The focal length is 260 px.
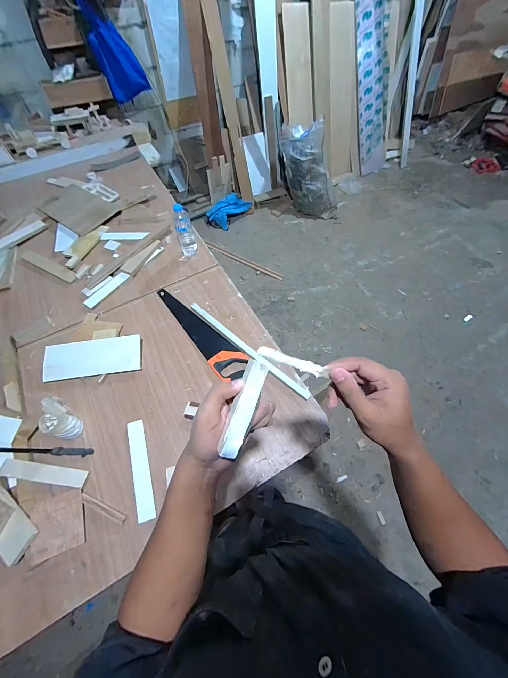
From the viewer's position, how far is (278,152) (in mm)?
2403

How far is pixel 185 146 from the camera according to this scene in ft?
7.616

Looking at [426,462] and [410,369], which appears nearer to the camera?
[426,462]

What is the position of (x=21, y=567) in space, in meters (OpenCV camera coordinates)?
(-0.569, 0.560, 0.631)

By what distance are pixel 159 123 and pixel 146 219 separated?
1.522 metres

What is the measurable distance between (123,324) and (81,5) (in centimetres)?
196.2

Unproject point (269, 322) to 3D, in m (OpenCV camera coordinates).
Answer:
(0.111, -0.116, 1.843)

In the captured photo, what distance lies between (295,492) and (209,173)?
8.146 ft

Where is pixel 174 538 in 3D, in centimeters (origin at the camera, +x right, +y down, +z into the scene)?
(-9.1, 22.7, 29.3)

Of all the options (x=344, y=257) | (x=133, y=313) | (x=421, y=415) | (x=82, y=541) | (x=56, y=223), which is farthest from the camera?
(x=344, y=257)

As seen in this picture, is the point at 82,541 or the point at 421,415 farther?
the point at 421,415

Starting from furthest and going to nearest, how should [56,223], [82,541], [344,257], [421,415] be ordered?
[344,257] > [421,415] > [56,223] > [82,541]

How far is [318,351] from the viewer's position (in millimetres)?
1758

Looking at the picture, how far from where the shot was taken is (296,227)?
241.6 cm

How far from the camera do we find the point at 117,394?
833 millimetres

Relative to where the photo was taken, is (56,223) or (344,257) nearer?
(56,223)

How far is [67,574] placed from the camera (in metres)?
0.627

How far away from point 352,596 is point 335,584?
0.024m

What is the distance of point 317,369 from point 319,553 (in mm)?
261

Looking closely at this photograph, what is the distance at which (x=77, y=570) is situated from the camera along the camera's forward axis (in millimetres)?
630

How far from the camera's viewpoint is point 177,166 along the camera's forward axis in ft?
7.889

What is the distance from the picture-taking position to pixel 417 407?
1513mm

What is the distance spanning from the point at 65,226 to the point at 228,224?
1438mm
